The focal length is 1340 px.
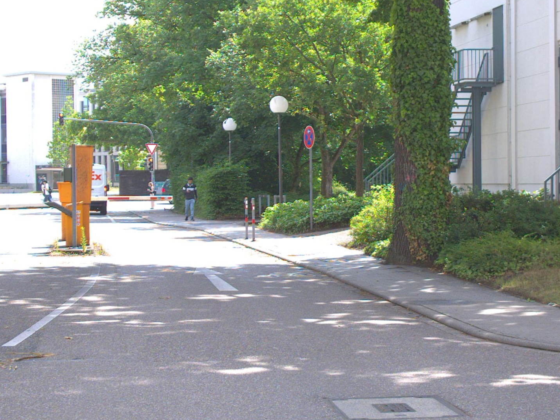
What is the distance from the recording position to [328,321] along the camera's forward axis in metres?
13.8

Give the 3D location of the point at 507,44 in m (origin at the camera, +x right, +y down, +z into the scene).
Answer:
(6.83, -4.95, 40.35)

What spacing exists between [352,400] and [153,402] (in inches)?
53.4

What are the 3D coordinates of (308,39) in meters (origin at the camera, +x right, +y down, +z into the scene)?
(0.80, -4.73, 37.46)

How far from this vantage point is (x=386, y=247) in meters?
24.4

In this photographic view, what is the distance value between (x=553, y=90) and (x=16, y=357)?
2813cm

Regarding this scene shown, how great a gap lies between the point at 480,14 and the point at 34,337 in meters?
33.0

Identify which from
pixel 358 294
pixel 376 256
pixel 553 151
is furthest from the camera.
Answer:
pixel 553 151

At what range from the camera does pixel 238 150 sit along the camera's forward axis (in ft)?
188

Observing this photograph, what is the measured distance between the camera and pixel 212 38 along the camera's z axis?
58.0 meters

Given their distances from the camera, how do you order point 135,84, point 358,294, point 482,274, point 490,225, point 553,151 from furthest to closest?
point 135,84
point 553,151
point 490,225
point 482,274
point 358,294

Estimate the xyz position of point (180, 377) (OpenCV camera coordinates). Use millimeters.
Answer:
(-737, 1225, 9895)

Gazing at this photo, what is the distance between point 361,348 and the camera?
1174cm

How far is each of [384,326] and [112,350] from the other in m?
3.31

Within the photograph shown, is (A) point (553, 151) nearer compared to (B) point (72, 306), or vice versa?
(B) point (72, 306)

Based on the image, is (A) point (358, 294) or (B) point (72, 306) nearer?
(B) point (72, 306)

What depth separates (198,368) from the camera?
10375mm

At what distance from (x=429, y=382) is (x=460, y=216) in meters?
11.4

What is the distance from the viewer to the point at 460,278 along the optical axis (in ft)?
60.9

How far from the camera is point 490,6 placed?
138 ft

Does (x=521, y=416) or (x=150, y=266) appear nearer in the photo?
(x=521, y=416)

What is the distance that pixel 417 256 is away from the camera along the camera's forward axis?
68.7ft

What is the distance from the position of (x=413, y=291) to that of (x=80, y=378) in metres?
7.71
